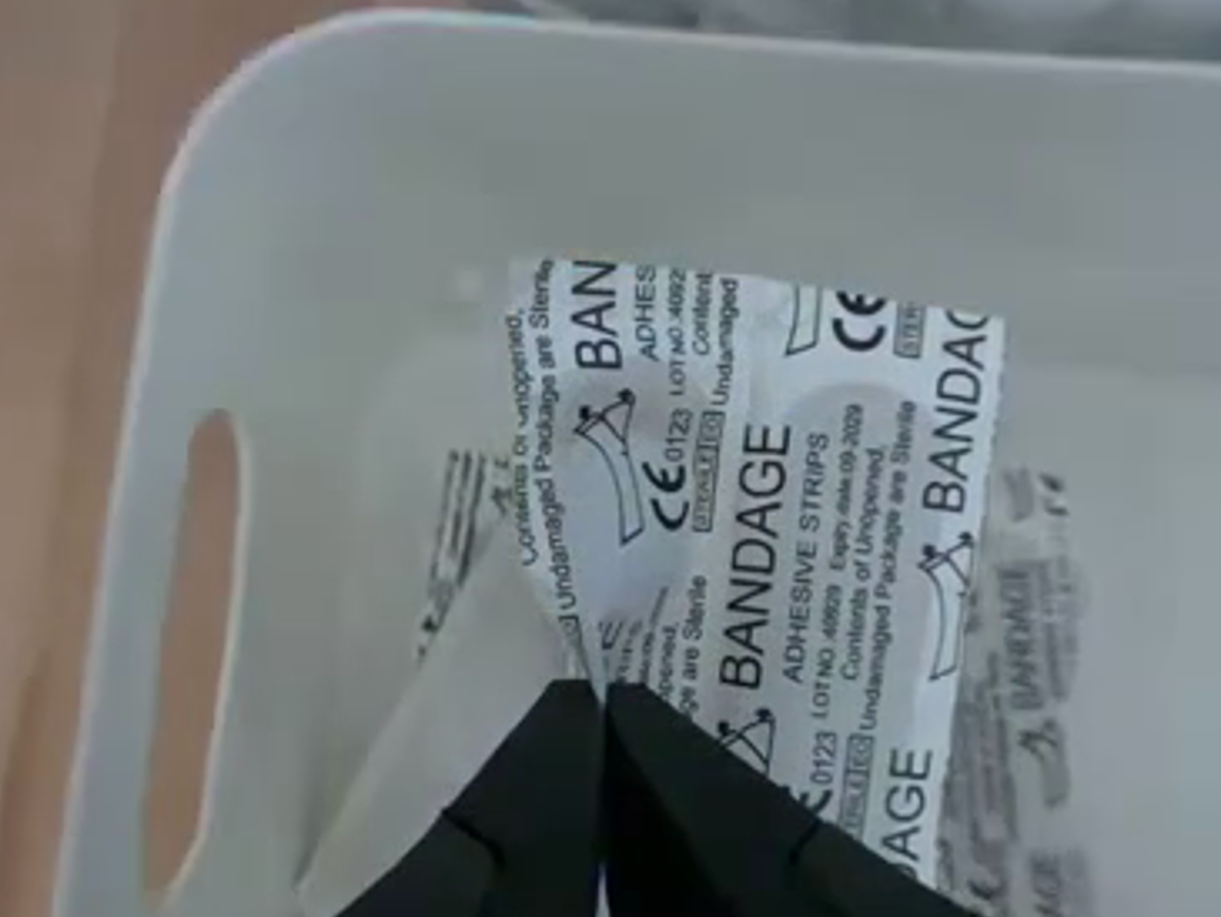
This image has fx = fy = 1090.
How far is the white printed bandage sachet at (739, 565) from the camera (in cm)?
11.4
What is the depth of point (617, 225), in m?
0.146
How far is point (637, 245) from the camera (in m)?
0.151
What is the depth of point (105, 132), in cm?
20.4
